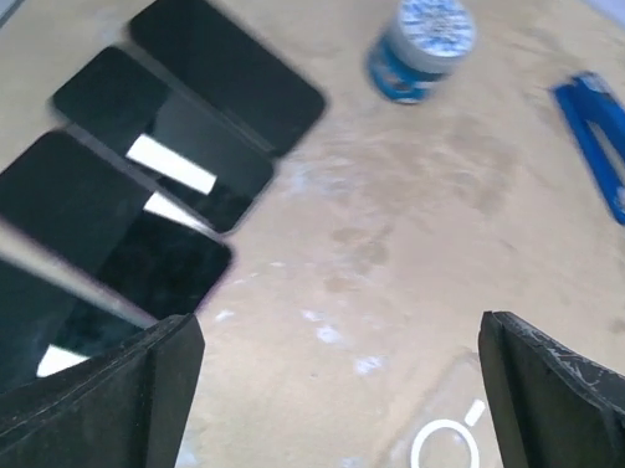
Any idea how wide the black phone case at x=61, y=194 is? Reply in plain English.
Probably around 63 mm.
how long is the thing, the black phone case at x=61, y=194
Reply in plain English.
142 mm end to end.
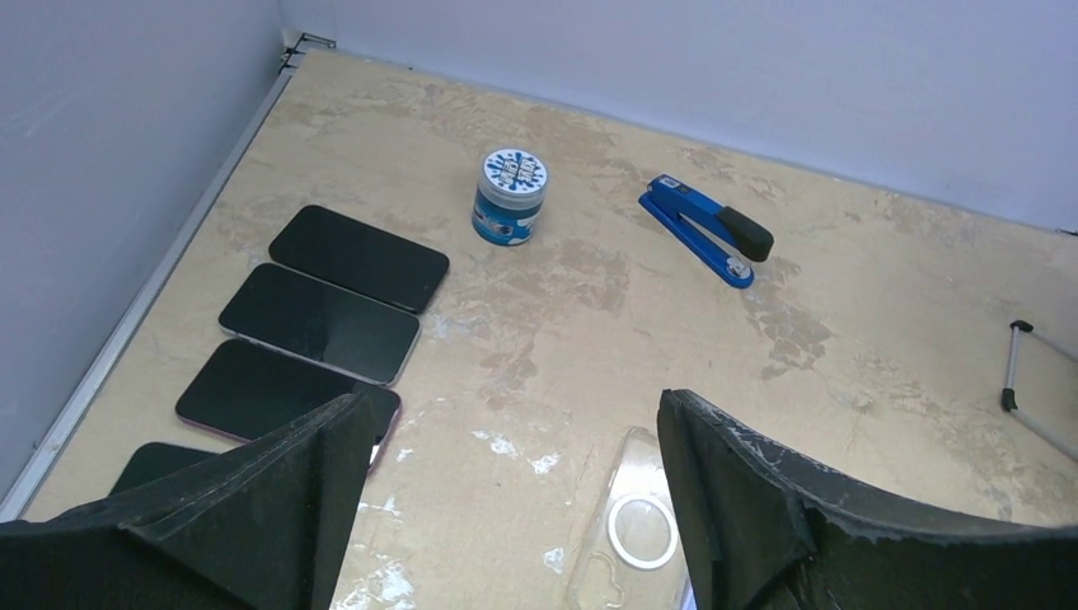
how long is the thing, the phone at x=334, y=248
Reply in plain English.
145 mm end to end.
